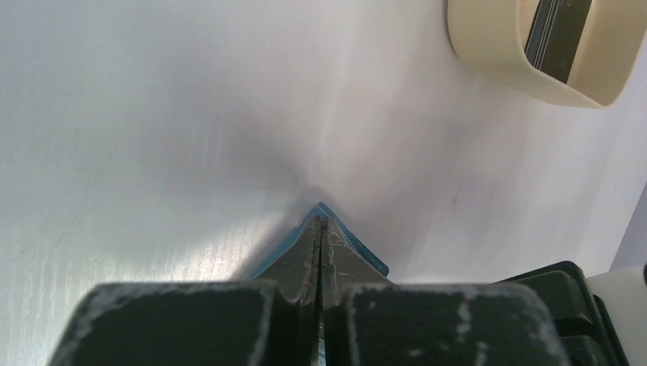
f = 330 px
measured depth of the tan rounded tray @ x=488, y=53: 172 millimetres
point x=455, y=246 z-depth: 260 millimetres
range to point x=54, y=207: 107 millimetres
the tan rounded tray @ x=488, y=53–point x=455, y=246 distance: 149 millimetres
point x=499, y=138 depth value: 254 millimetres
